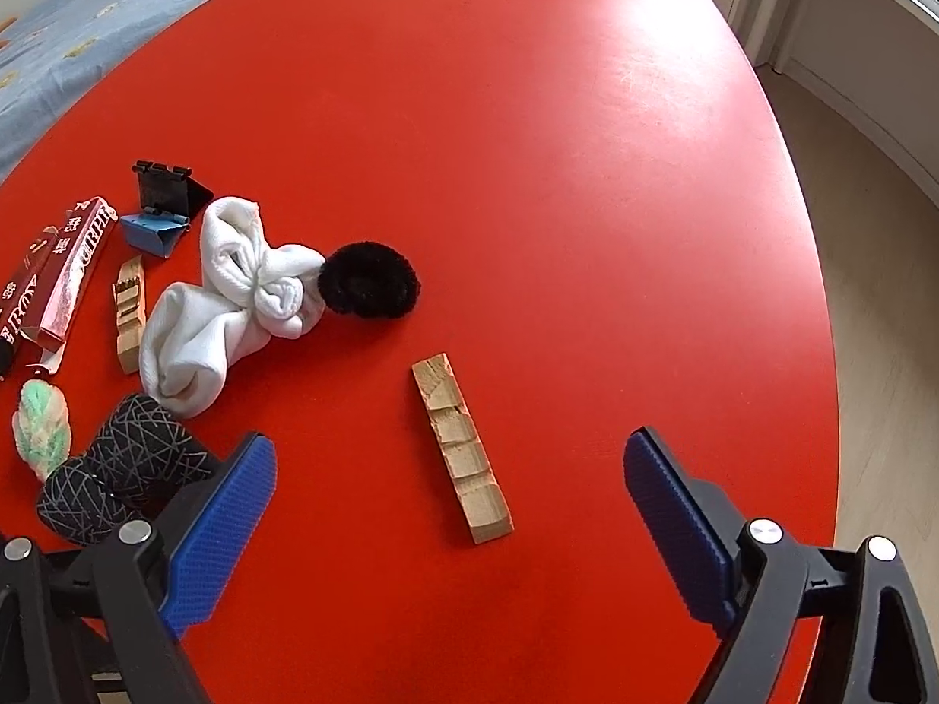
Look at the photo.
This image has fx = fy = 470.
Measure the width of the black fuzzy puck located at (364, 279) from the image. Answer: About 32 millimetres.
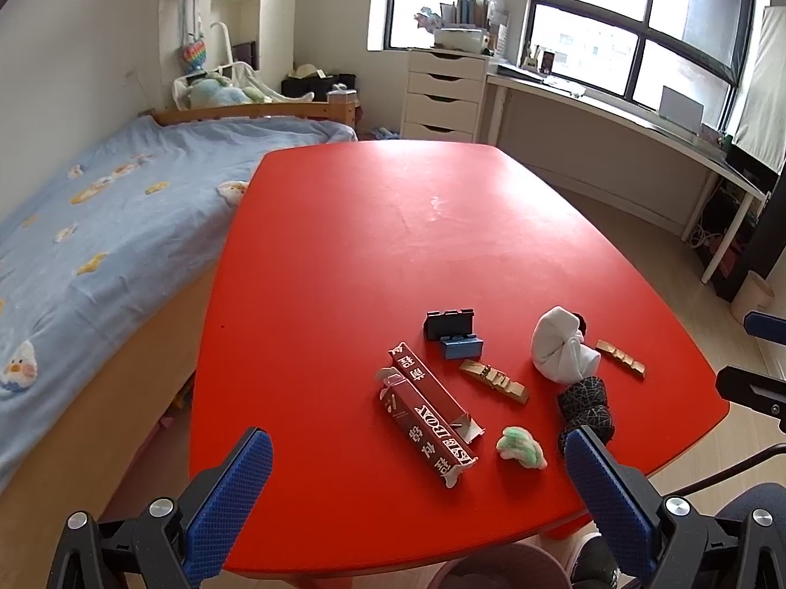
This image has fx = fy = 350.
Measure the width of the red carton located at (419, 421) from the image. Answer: About 26 millimetres.
